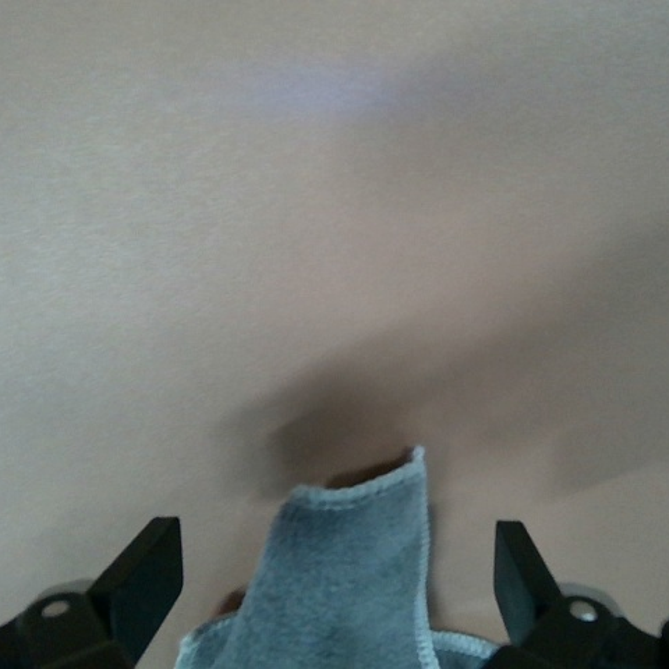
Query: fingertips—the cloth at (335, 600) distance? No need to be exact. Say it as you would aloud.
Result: two centimetres
